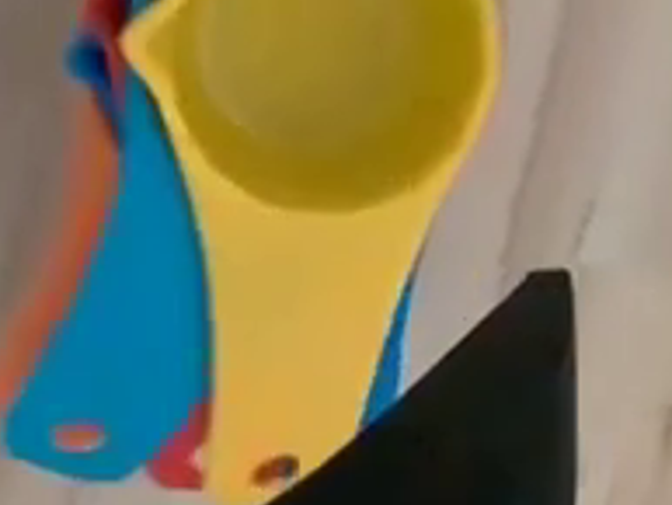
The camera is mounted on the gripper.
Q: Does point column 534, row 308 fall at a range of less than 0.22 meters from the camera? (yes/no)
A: yes
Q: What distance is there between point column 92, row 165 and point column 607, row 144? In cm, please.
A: about 14.4 centimeters
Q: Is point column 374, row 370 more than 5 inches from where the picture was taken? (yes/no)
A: yes
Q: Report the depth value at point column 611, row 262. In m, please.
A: about 0.321 meters
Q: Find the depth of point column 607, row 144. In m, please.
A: about 0.311 meters
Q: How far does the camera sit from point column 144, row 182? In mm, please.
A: about 227 millimeters
